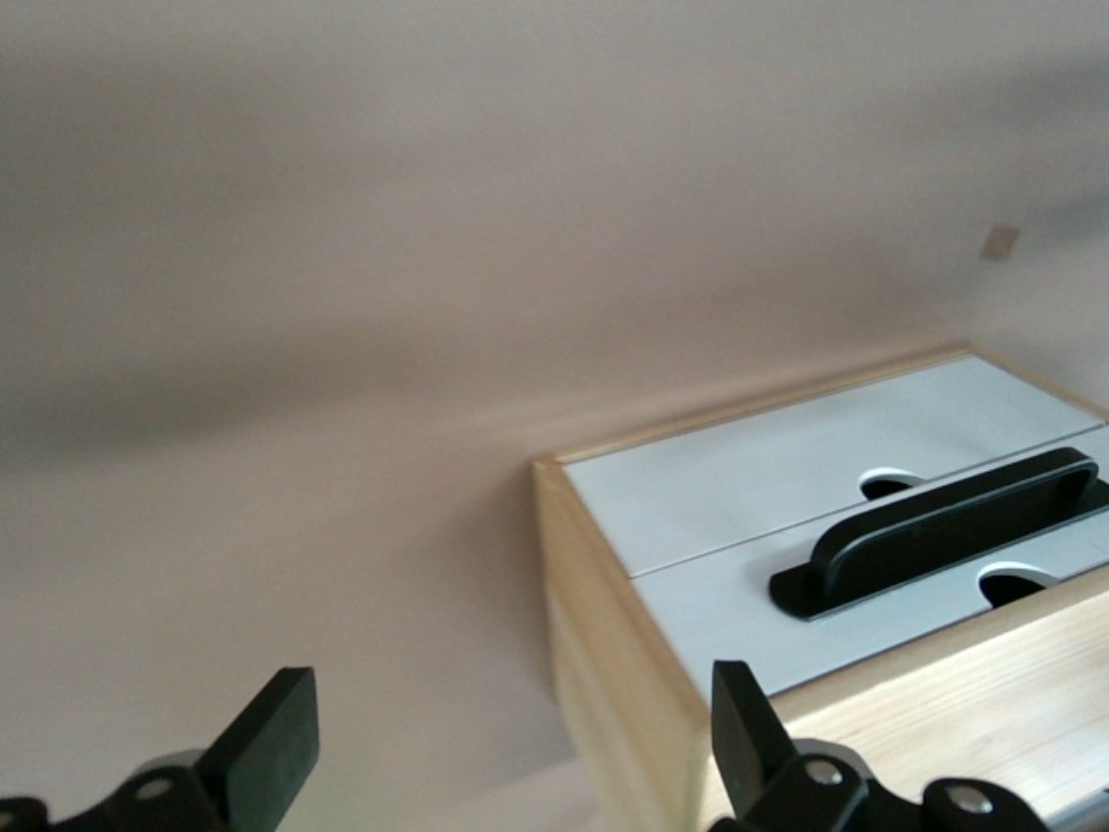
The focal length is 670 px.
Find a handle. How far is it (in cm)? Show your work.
Position in the image: (933, 529)
Edges: (921, 492), (948, 565)
Apparent size = sqrt((948 - 921)^2 + (565 - 492)^2) = 78 px
Real size ≈ 3.7 cm
Distance = focal length * real size / apparent size = 670 * 3.7 / 78 = 31.8 cm
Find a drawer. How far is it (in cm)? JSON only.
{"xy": [687, 494], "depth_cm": 37.5}
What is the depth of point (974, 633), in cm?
28.2
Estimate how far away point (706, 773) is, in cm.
25.7
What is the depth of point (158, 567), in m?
0.365
